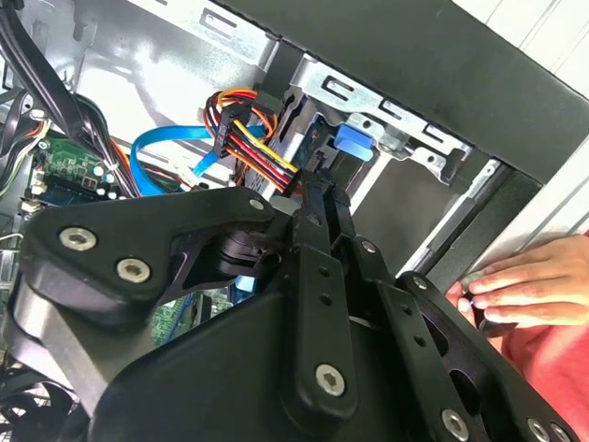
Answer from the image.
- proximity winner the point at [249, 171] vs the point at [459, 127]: The point at [459, 127].
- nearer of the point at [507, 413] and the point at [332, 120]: The point at [507, 413].
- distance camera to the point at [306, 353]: 7 cm.
